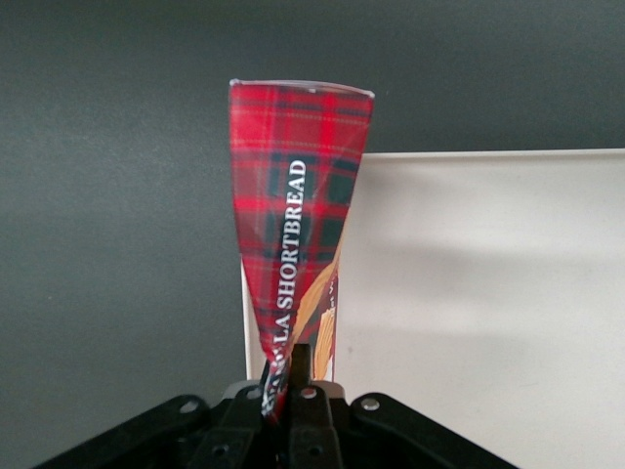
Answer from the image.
| the spot at (118,116) depth (centimetres) | 23.6 |
| depth at the spot at (549,258) (centimetres) | 25.2 |
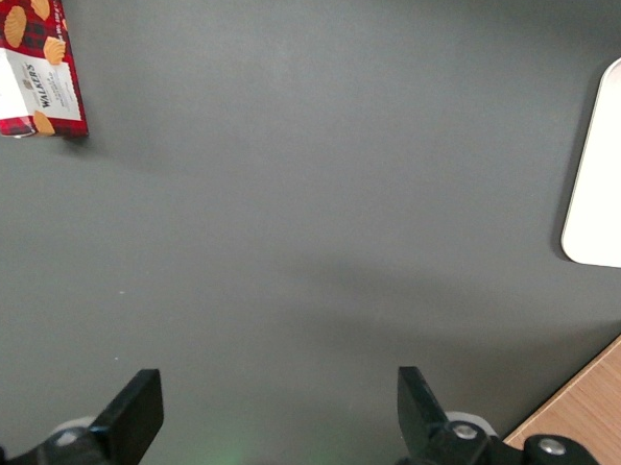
| the spot at (41,254) depth (centimetres) | 59.7 |
| depth at the spot at (599,26) (centimetres) | 49.5 |
